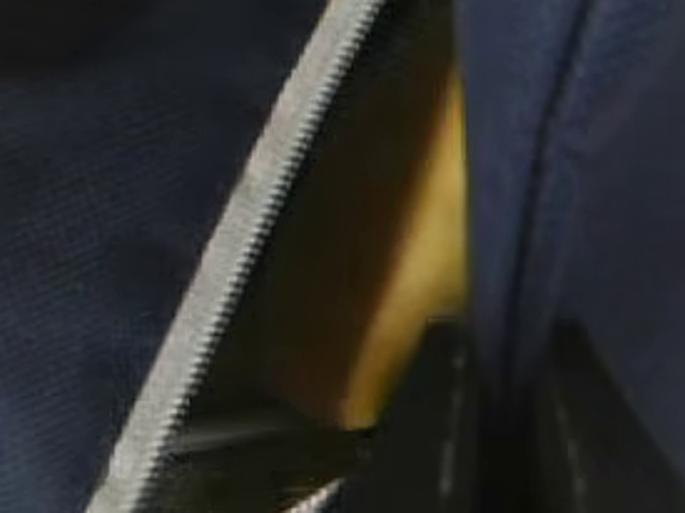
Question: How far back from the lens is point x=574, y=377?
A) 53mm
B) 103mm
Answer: B) 103mm

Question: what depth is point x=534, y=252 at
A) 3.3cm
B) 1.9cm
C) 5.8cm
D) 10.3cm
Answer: D) 10.3cm

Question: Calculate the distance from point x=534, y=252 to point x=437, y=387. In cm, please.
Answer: 1.4cm

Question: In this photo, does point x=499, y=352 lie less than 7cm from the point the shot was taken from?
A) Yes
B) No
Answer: B) No

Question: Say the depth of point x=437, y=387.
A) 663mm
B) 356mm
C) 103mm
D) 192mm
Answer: C) 103mm

